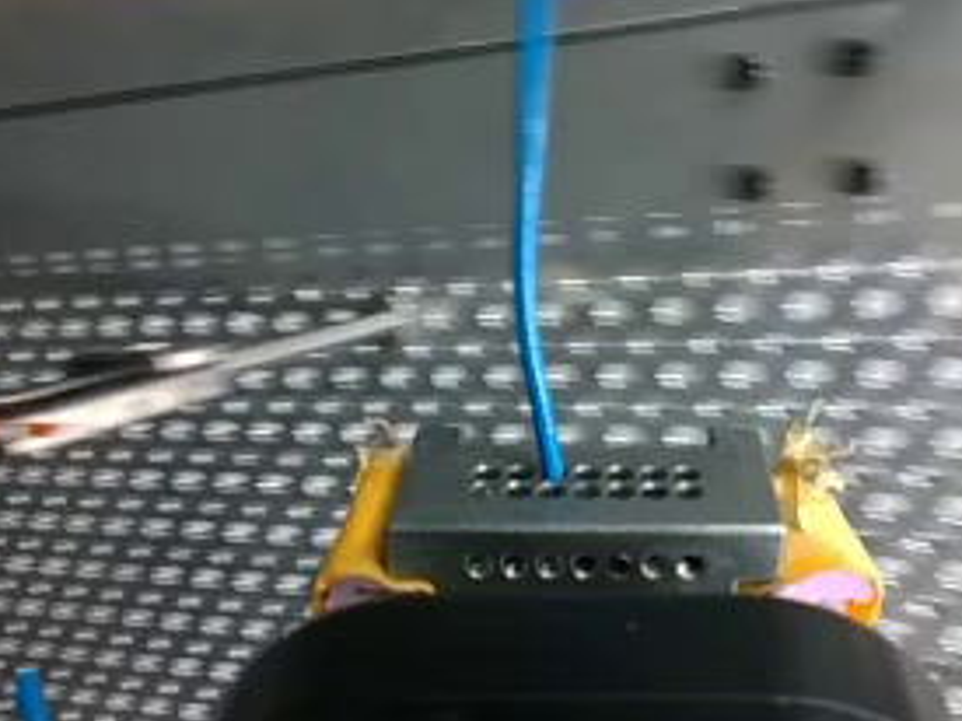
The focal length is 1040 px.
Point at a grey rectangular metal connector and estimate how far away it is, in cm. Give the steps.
Pixel: (659, 519)
Opposite edges: (397, 510), (778, 514)
Size in the image = sqrt((778 - 397)**2 + (514 - 510)**2) = 381 px
Actual size ~ 4.1 cm
Distance from the camera = focal length * actual size / size in the image = 1040 * 4.1 / 381 = 11.2 cm
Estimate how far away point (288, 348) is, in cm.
29.9
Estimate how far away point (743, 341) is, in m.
0.314
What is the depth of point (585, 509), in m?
0.113
